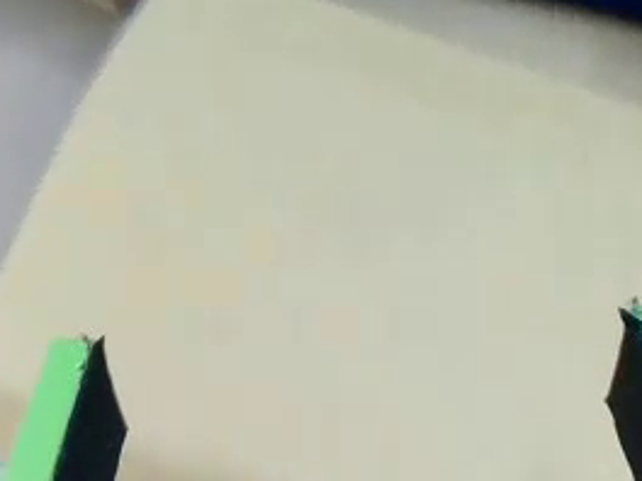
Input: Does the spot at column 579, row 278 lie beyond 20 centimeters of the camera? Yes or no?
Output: Yes
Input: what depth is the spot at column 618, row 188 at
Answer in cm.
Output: It's 29.7 centimeters away.
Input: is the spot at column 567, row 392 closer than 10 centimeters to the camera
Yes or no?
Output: No
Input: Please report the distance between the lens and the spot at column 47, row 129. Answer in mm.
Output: 423 millimeters from the camera.
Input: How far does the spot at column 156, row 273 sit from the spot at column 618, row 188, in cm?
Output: I get 16.2 centimeters.
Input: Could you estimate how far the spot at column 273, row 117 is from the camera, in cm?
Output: 31.2 centimeters.
